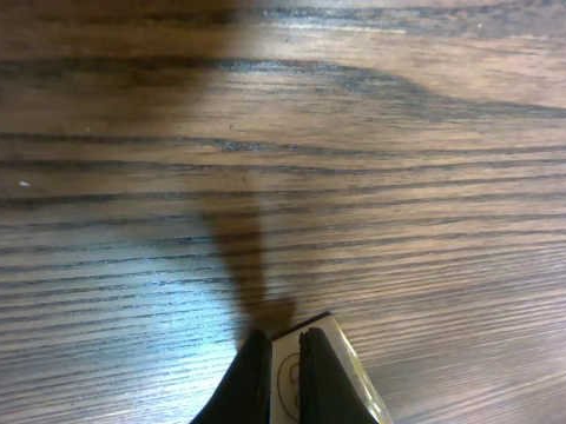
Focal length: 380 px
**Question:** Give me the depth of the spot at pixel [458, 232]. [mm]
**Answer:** 101 mm or so.

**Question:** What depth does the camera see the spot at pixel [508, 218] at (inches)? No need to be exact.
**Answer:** The depth is 4 in.

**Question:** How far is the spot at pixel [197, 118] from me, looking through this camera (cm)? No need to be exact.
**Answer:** I'd estimate 6 cm.

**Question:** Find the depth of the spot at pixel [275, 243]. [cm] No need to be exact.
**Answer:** 9 cm, roughly.

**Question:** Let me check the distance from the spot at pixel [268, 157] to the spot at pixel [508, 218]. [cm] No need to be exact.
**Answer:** Around 7 cm.

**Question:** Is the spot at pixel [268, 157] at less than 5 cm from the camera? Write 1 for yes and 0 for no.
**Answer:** 0

